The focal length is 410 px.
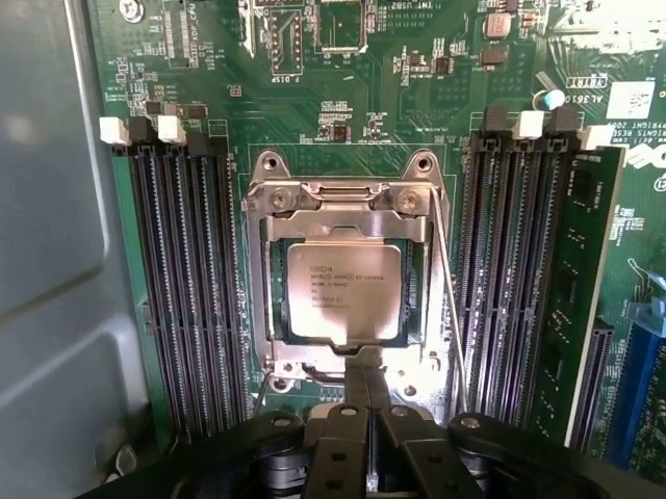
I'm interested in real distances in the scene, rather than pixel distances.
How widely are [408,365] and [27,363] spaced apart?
13.2 centimetres

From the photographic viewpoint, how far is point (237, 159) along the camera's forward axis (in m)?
0.153

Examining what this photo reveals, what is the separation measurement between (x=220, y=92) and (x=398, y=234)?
82 millimetres

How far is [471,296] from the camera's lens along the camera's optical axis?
0.157 meters

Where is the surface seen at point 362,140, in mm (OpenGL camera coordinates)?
(11, 41, -146)

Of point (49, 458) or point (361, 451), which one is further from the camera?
point (49, 458)

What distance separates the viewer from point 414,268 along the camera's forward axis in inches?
6.03

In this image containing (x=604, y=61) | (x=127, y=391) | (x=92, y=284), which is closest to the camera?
(x=604, y=61)

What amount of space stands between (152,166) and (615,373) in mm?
200

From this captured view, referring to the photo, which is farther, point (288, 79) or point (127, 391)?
point (127, 391)

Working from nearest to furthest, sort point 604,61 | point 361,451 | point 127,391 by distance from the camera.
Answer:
point 361,451, point 604,61, point 127,391

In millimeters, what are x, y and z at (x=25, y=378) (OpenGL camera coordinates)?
(-94, -38, -124)

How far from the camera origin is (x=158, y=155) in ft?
0.470

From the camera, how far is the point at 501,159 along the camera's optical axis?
5.48 inches

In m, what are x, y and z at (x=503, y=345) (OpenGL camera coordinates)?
(0.067, -0.036, -0.161)

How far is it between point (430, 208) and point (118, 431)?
16.1cm

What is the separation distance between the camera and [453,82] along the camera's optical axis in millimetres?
138

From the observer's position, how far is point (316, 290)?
0.513 ft

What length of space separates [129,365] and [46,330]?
0.055 m

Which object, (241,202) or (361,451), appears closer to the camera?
(361,451)

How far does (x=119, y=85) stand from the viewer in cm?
14.9

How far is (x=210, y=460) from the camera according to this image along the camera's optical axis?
0.084 metres
